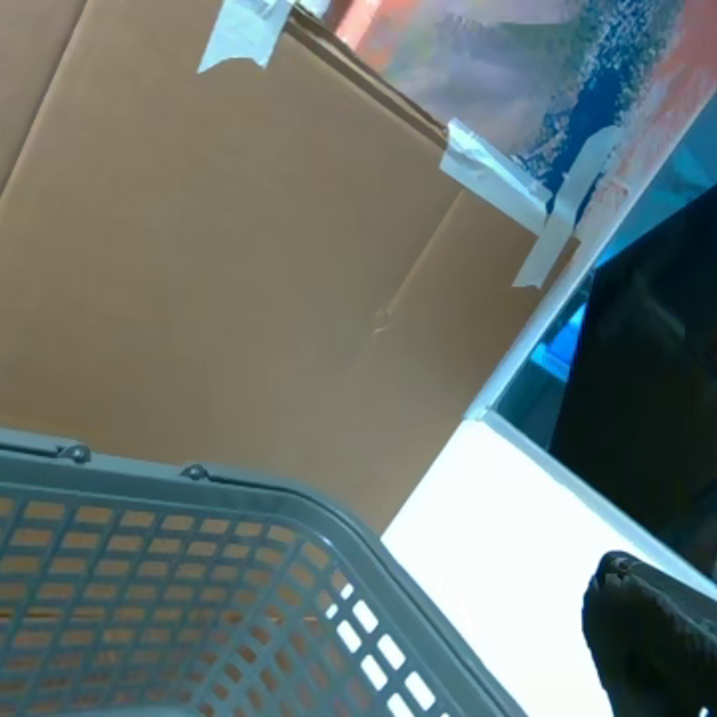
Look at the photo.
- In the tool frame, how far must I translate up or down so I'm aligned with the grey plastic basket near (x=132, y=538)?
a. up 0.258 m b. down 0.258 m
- b. down 0.258 m
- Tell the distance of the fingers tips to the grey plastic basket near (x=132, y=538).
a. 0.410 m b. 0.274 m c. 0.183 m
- a. 0.410 m
